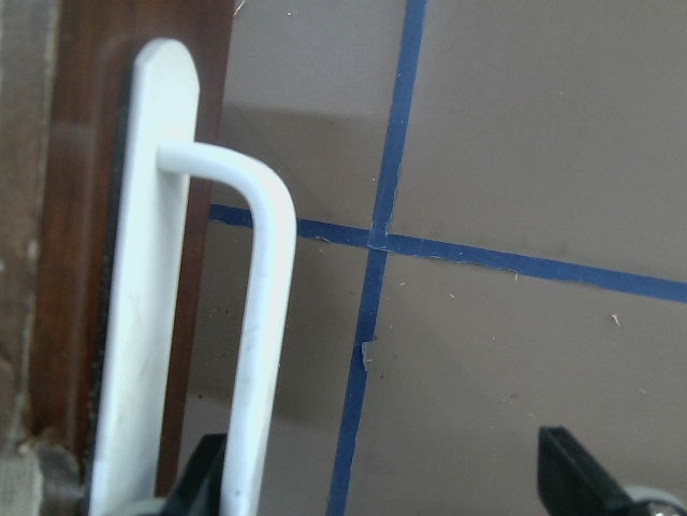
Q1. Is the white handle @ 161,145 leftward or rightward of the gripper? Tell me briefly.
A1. Measured against the claw, the white handle @ 161,145 lies left.

